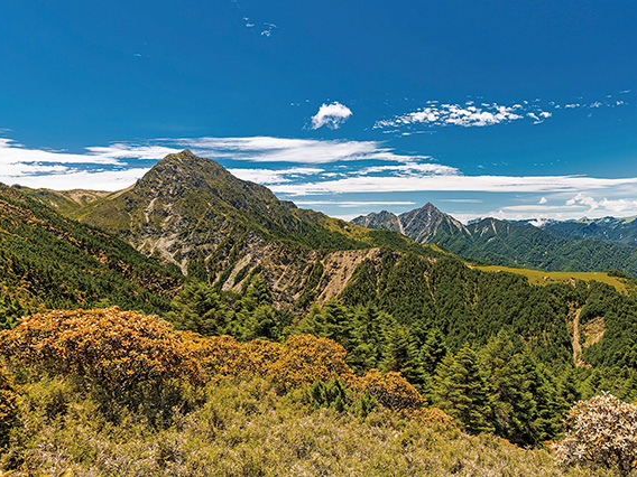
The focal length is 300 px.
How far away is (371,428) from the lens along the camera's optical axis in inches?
616

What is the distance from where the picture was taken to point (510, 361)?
5884 cm

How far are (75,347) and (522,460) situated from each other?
21658 millimetres

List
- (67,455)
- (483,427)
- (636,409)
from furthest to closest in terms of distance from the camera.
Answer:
1. (483,427)
2. (636,409)
3. (67,455)

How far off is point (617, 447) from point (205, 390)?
2536 centimetres

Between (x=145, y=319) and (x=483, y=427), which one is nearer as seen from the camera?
(x=145, y=319)

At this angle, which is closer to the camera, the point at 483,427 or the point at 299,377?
the point at 299,377

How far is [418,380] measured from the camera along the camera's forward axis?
5330 centimetres

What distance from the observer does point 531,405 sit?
175 feet

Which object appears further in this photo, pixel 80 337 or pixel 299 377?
pixel 299 377

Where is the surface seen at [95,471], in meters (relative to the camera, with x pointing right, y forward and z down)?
(-6.03, 8.39, 6.41)

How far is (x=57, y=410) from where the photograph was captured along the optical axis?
36.6 ft

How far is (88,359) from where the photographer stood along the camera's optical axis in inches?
515

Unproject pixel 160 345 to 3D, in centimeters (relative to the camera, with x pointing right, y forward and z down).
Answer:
(-726, 1421, 505)

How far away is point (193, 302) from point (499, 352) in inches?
2577

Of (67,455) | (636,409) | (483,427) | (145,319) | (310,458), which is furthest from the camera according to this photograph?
(483,427)

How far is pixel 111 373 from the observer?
13.5m

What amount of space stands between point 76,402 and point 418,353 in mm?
54266

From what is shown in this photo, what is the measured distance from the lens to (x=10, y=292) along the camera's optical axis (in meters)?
74.1

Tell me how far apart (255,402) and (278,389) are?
4707 mm

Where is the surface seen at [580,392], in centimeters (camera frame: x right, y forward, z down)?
(5370, 5933, 3192)

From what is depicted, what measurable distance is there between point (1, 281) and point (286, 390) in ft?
312

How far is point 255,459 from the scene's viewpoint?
10259 millimetres
